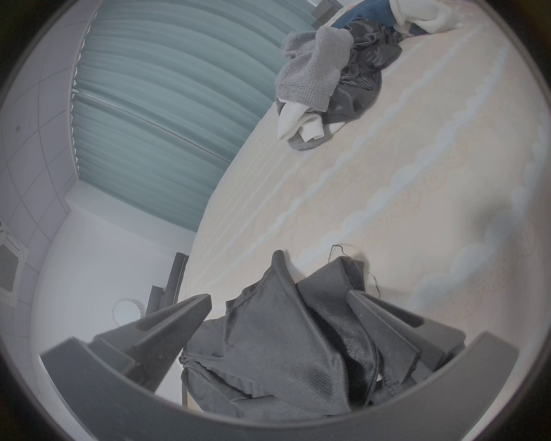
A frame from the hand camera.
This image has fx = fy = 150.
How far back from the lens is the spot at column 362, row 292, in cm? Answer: 7.9 cm
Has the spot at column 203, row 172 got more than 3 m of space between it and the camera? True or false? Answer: false
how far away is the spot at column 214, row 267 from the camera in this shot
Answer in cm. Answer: 41.7 cm
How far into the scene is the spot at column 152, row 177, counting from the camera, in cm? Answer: 166.5 cm
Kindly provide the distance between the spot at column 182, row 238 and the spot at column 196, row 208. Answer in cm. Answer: 69.3 cm
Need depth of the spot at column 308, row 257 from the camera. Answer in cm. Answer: 15.2 cm
